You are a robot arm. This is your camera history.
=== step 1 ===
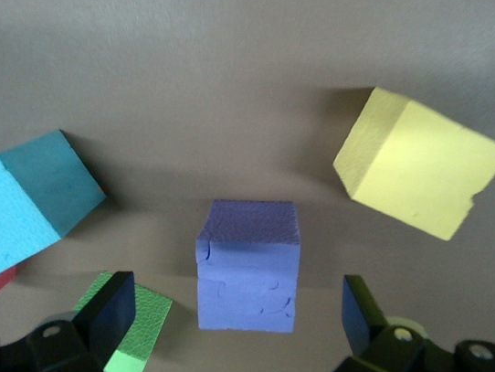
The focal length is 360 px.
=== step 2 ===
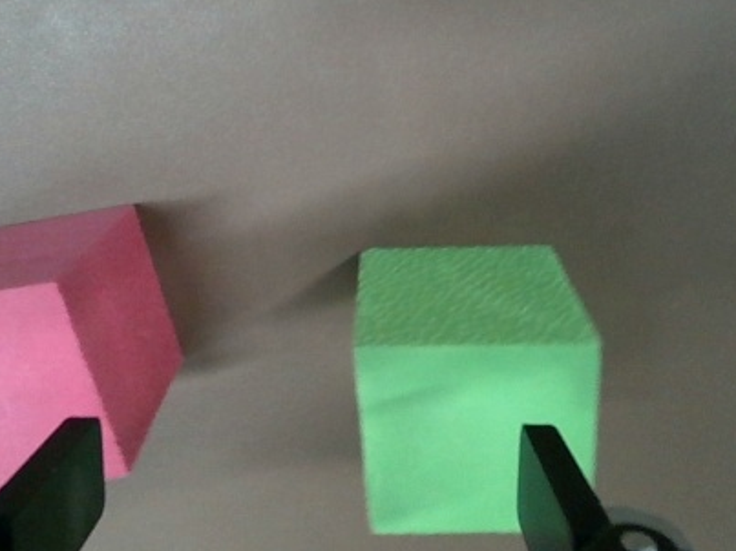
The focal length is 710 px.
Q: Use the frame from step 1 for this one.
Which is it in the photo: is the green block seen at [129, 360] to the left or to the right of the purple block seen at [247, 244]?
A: left
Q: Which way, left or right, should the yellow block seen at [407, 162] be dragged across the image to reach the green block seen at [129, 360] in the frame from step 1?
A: left
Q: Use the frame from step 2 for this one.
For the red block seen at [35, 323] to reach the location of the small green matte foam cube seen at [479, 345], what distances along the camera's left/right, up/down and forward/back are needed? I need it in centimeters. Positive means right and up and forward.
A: (11.0, -0.5, -0.1)
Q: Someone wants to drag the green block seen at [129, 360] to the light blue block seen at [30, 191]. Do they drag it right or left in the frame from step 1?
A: left
